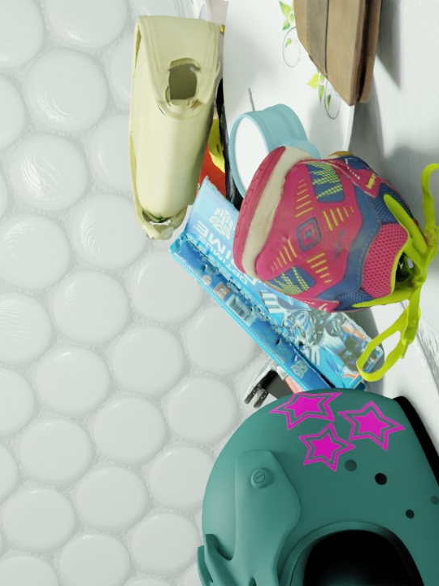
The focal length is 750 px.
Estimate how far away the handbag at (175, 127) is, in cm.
74.4
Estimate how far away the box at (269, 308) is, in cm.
75.1
